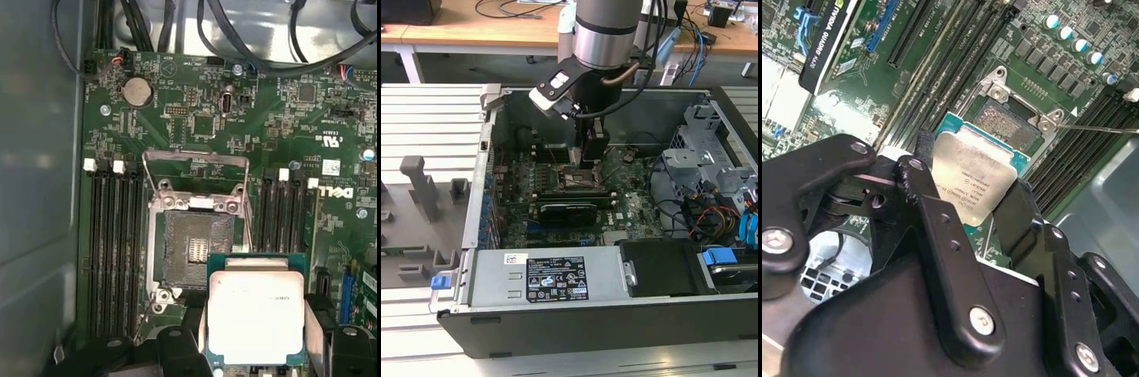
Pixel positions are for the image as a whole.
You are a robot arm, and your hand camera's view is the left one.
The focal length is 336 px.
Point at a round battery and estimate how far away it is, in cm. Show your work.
Position in the image: (137, 91)
Endpoints: (125, 82), (148, 100)
Apparent span = sqrt((148 - 125)^2 + (100 - 82)^2) = 29 px
Real span: about 2.1 cm
Distance from the camera = focal length * real span / apparent span = 336 * 2.1 / 29 = 24.3 cm
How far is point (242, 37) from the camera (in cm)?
25.7
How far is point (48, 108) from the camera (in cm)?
20.5
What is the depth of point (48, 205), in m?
0.213
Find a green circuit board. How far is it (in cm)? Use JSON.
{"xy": [306, 123], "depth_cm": 24.9}
